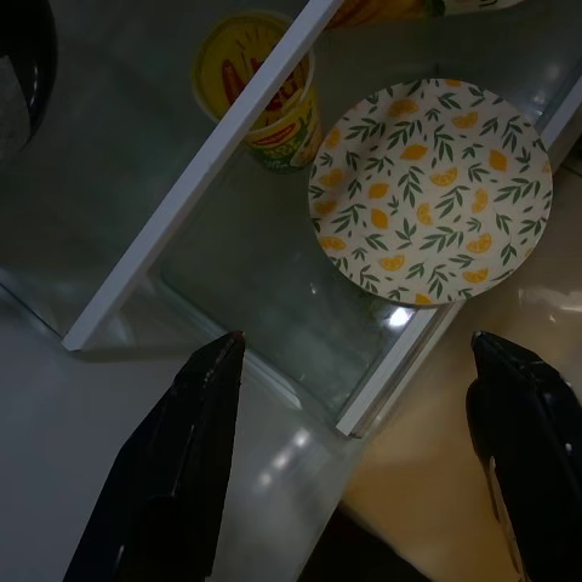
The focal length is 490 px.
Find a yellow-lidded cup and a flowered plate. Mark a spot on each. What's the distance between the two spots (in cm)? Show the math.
Yellow-lidded cup: pixel (286, 136), depth ≈ 28.7 cm
Flowered plate: pixel (432, 176), depth ≈ 27.1 cm
Offset in the image plane ≈ 8.7 cm
Depth offset = 28.7 - 27.1 = 1.6 cm
Straight-line distance = √(offset in the image plane² + depth offset²) = √(8.7² + 1.6²) = 8.8 cm
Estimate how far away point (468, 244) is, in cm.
26.4
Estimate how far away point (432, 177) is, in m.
0.271
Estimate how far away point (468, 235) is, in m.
0.265
